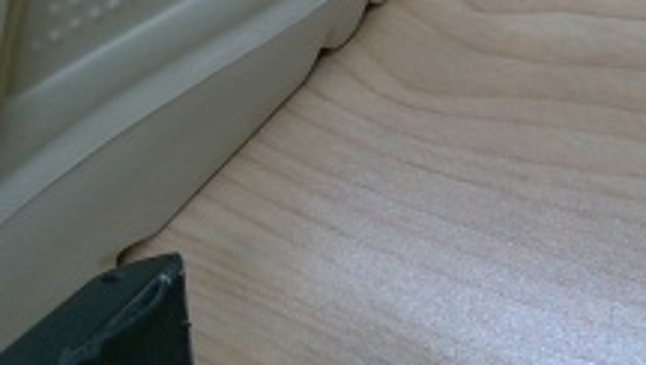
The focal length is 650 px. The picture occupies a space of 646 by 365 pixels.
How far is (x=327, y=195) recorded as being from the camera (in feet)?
0.42

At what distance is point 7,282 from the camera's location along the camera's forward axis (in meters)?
0.11

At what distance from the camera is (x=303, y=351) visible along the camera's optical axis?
112 millimetres

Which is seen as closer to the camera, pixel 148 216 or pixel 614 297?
pixel 614 297

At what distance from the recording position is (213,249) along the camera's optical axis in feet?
0.42

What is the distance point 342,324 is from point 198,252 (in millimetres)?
33

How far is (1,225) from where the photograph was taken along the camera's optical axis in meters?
0.10

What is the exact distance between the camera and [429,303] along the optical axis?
0.11 metres

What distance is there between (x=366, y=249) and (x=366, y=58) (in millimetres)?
45

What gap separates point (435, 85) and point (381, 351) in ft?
0.19

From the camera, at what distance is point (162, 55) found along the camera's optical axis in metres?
0.11

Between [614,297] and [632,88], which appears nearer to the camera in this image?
[614,297]

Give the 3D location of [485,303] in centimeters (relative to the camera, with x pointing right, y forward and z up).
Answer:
(2.8, 10.9, -2.1)

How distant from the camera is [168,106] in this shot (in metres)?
0.12

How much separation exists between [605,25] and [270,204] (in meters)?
0.08

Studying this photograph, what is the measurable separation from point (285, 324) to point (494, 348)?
0.04m

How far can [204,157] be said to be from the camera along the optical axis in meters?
0.13

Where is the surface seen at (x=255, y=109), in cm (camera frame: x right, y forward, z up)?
(-1.3, 13.4, 1.4)

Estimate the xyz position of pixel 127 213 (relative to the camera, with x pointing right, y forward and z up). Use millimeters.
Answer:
(-34, 121, -6)

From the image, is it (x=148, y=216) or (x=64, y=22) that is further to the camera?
(x=148, y=216)
